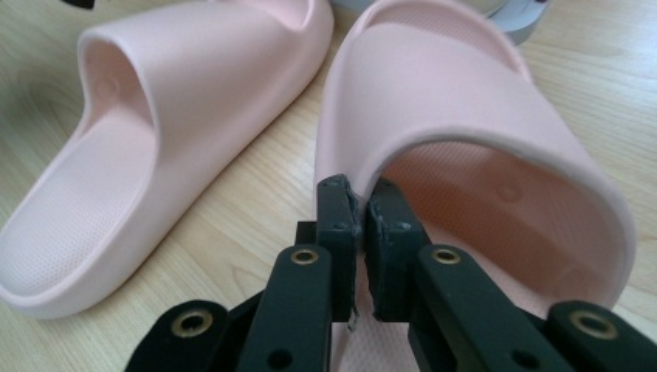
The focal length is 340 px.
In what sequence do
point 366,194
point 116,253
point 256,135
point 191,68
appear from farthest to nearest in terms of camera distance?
point 256,135
point 116,253
point 191,68
point 366,194

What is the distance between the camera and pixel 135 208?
178mm

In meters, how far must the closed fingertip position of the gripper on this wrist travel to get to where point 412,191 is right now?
0.068

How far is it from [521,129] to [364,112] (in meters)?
0.048

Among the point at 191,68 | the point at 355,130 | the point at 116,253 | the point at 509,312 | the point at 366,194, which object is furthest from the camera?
the point at 116,253

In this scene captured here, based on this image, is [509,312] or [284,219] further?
[284,219]

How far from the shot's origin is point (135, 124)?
21.3cm

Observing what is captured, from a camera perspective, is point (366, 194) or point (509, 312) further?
point (366, 194)

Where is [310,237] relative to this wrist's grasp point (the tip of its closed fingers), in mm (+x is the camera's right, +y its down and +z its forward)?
(-13, 7, -25)

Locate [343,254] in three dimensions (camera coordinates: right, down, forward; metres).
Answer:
(0.004, 0.016, 0.078)

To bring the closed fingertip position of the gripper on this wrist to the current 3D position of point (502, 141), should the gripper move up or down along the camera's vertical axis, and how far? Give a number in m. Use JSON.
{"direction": "up", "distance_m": 0.017}

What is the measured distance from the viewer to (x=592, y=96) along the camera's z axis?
0.180m

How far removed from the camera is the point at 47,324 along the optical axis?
0.194 m

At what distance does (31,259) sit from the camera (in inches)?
6.85

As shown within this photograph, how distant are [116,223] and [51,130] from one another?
5.88 inches

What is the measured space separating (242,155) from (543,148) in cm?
17.0

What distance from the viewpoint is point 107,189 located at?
0.620 ft

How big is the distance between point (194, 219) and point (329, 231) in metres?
0.149

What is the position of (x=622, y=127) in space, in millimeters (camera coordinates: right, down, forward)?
(150, -29, 170)

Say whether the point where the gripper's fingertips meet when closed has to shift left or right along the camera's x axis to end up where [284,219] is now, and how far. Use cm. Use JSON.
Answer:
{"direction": "left", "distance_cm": 3.3}

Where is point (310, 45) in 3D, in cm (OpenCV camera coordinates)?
(-1.0, -8.6, 20.6)

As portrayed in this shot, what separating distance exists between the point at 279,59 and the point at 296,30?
0.065 feet

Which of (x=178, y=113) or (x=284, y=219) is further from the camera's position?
(x=284, y=219)

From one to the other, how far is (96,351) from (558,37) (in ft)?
1.045

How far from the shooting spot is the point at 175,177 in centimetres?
18.0

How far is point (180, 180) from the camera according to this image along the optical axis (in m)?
0.182

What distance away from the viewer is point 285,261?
0.070m
